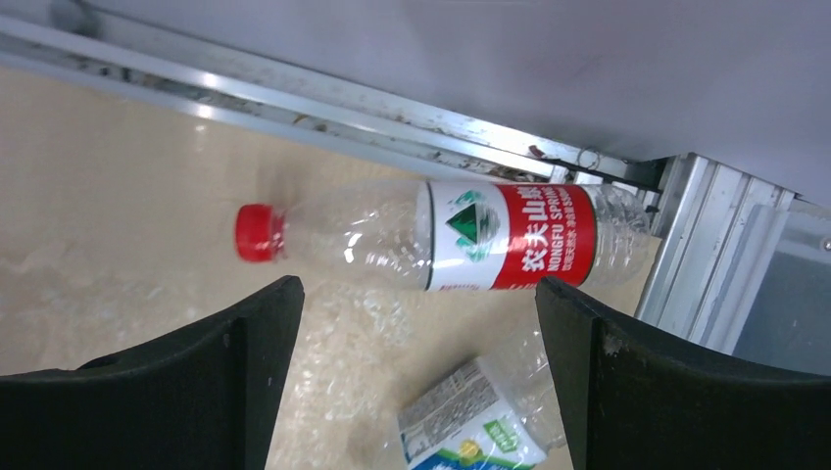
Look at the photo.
What is the position of the red label expressed in the camera frame? Axes: x right, y down, z forward. Answer in centimeters.
(6.8, 0.1, 22.4)
Tell me the x, y and z of the bottle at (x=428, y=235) as seen from the camera, in centimeters, with x right, y down, z forward.
(0.3, -0.3, 21.6)
